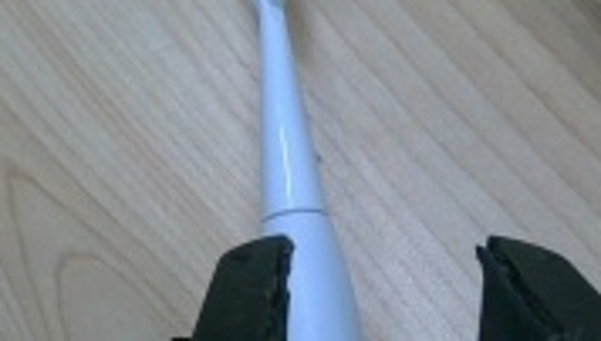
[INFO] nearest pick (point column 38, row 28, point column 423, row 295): Point column 423, row 295.
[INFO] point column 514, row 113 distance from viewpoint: 7.5 inches.
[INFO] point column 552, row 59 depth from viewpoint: 7.6 inches.
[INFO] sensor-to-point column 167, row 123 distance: 7.7 inches.
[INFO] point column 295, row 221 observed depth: 6.8 inches.
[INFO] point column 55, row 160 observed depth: 7.7 inches.
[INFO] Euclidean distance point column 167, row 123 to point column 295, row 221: 1.9 inches.
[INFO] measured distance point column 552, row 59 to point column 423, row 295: 2.8 inches.
